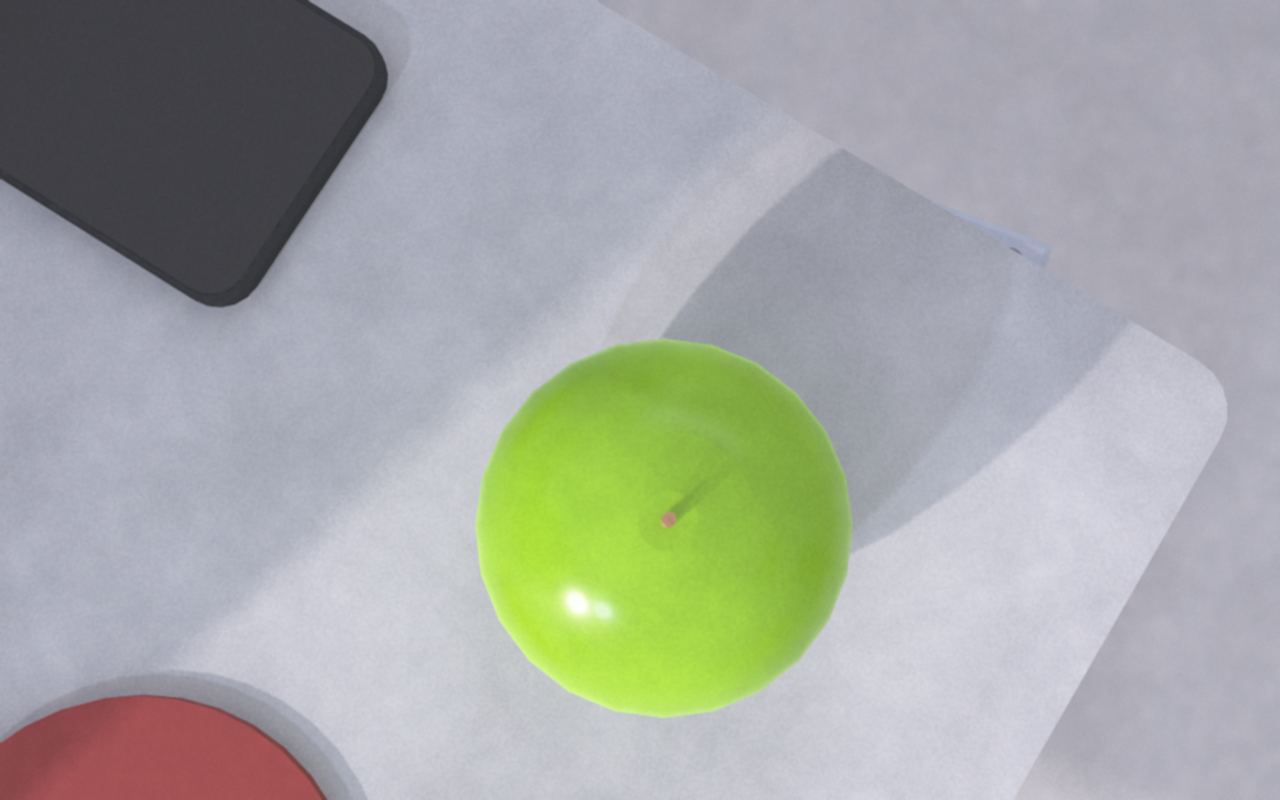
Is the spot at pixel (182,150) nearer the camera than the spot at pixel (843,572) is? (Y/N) N
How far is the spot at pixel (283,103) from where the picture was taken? roughly 32.5 cm
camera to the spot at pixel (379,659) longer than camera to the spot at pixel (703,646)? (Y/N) Y
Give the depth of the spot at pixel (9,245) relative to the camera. roughly 33.0 cm
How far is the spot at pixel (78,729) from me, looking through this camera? roughly 31.3 cm
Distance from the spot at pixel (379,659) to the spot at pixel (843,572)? roughly 11.1 cm
